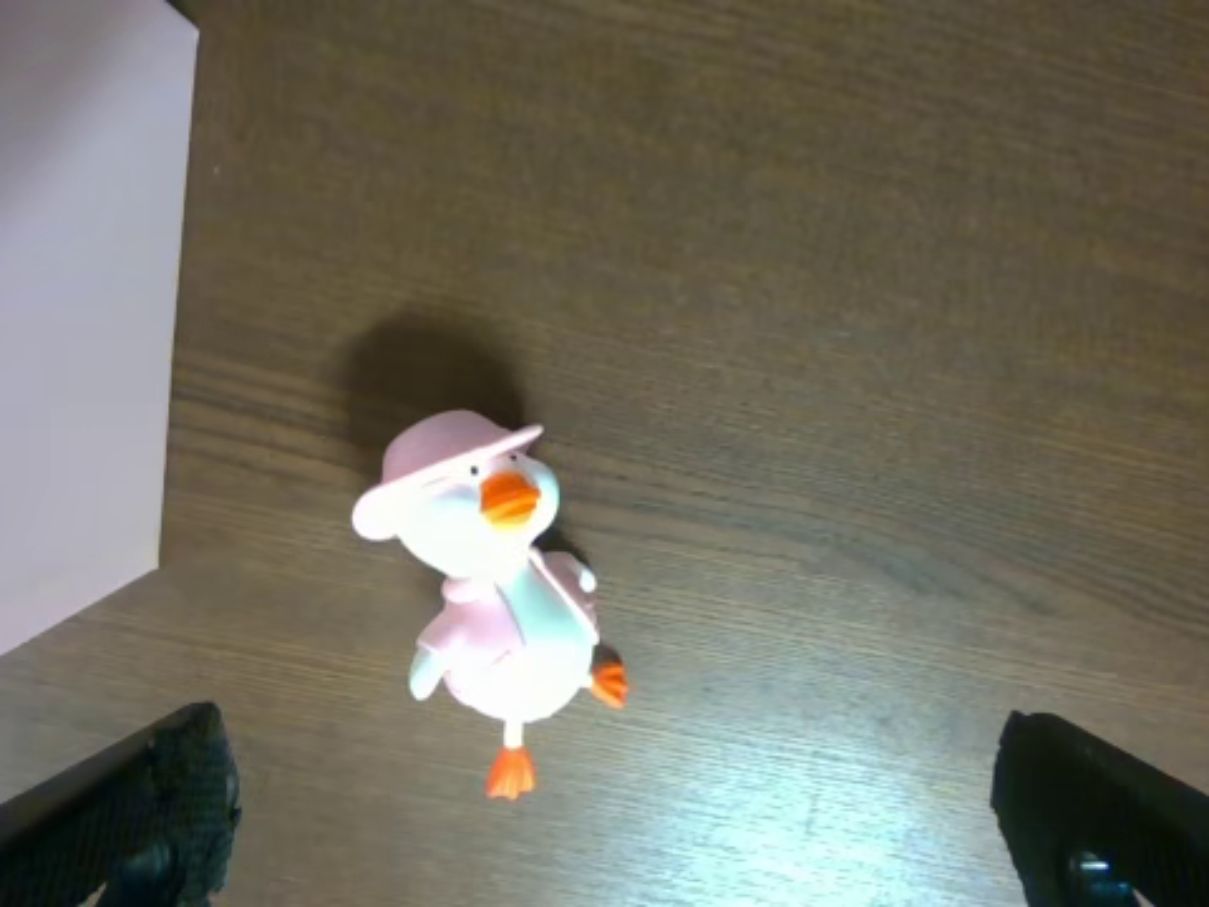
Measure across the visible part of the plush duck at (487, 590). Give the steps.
Actual size ≈ 10.3 cm
Edges: (429, 420), (532, 720)
Size in the image = √((532 − 429)² + (720 − 420)²) = 317 px
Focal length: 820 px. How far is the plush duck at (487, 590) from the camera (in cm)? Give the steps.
Depth = focal length × actual size / size in the image = 820 × 10.3 / 317 = 26.6 cm
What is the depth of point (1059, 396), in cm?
31.2
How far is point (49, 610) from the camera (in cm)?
22.7
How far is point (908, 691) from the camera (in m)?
0.322
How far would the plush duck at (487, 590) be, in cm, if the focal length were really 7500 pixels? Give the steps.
Depth = focal length × actual size / size in the image = 7500 × 10.3 / 317 = 243.7 cm
